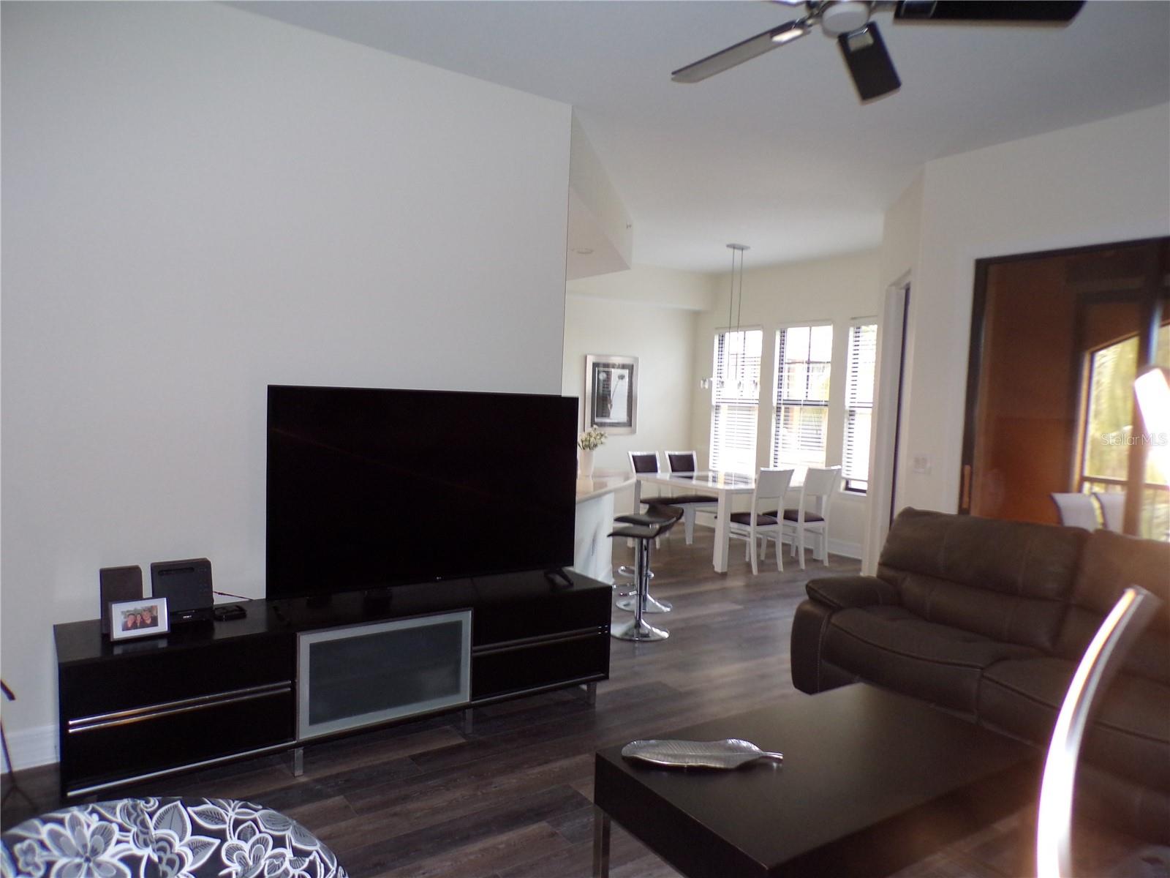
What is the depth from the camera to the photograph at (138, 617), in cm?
300.5
